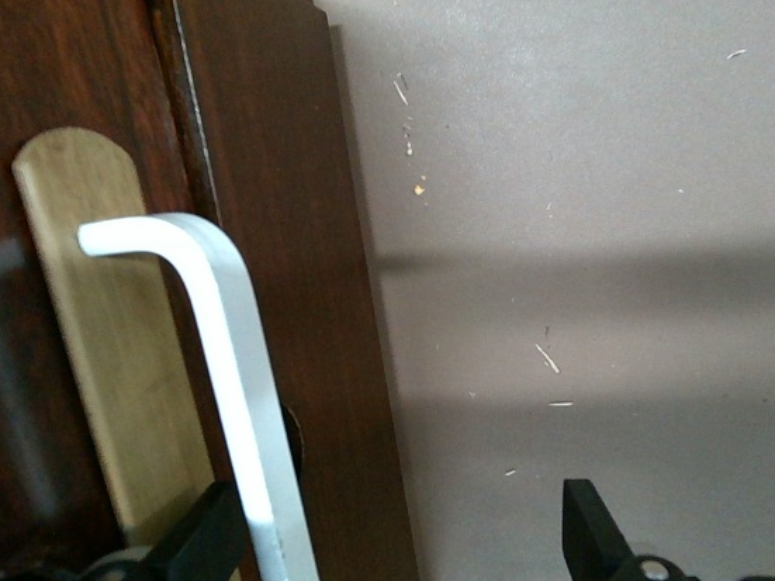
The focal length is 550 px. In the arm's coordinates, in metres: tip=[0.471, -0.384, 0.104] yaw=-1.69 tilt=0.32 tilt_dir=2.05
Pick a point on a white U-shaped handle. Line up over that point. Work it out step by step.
White U-shaped handle: pixel (210, 266)
Spot straight below the gripper: (475, 357)
Offset right in the picture ≈ -0.025 m
Offset up in the picture ≈ 0.079 m
Picture right, in the arm's axes = (cos(yaw), sin(yaw)) = (cos(-1.69), sin(-1.69)) = (-0.119, -0.993)
Picture up, in the arm's axes = (-sin(yaw), cos(yaw)) = (0.993, -0.119)
Move = offset right * picture right + offset up * picture up = -0.025 * (-0.119, -0.993) + 0.079 * (0.993, -0.119) = (0.081, 0.015) m
New position = tip + move = (0.471, -0.384) + (0.081, 0.015) = (0.552, -0.369) m
Length of the move = sqrt(0.081^2 + 0.015^2) = 0.082 m
Lined up before the move (within 0.02 m)? 0.082 >= 0.02, so no
